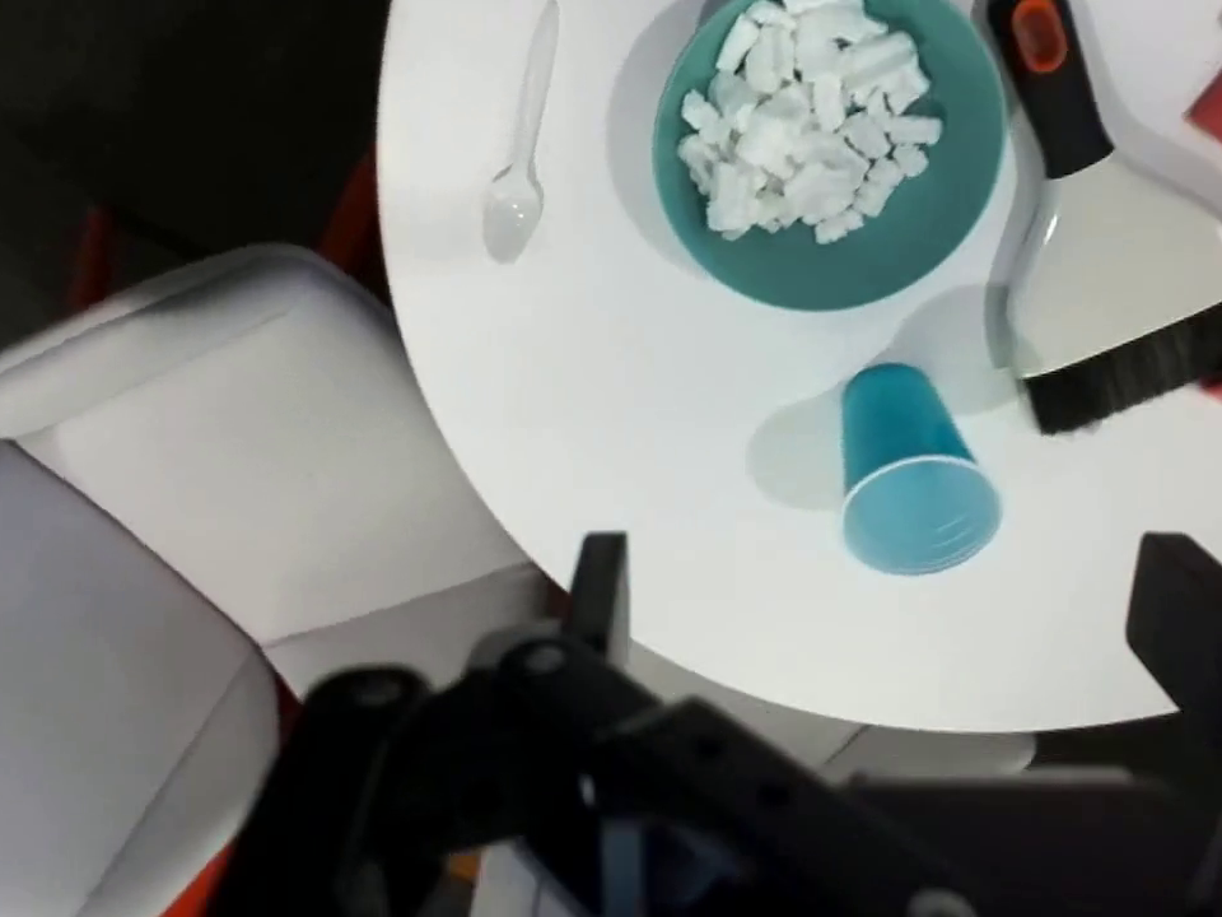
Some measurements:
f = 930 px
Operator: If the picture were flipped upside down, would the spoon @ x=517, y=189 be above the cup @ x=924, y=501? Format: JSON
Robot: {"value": "no"}
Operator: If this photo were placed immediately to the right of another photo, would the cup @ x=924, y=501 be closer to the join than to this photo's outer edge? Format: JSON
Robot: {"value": "no"}
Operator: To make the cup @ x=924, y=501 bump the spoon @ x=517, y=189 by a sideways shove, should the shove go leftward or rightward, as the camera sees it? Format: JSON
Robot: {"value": "leftward"}
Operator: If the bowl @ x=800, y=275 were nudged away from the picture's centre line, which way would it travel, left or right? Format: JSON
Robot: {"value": "right"}
